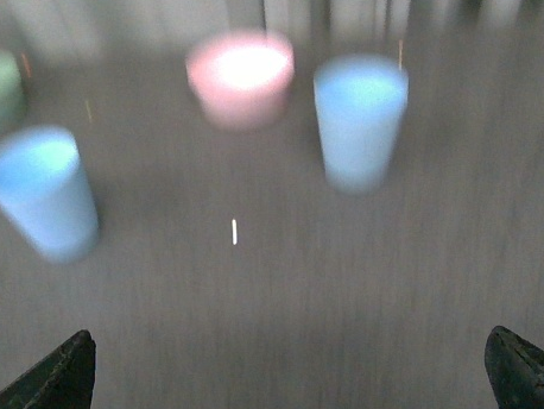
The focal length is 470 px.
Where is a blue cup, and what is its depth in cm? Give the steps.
Location: (33, 178)
Endpoints: (0, 210), (87, 182)
Size in pixels = sqrt((87 - 0)^2 + (210 - 182)^2) = 91 px
True size: about 7.1 cm
Depth = focal length * true size / size in pixels = 470 * 7.1 / 91 = 36.7 cm
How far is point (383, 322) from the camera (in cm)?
33.7
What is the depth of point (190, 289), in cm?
37.5
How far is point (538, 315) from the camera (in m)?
0.330
